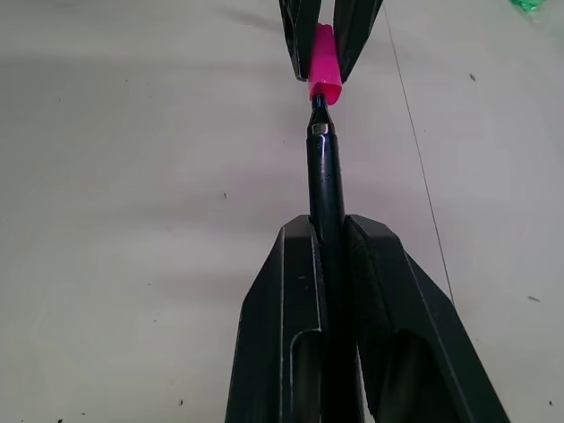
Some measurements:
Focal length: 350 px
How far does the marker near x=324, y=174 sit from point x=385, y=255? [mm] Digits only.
34

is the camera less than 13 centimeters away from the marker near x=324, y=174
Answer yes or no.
yes

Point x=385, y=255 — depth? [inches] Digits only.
2.7

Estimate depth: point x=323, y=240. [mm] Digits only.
88

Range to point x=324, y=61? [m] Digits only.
0.118

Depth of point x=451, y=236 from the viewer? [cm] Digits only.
25.2

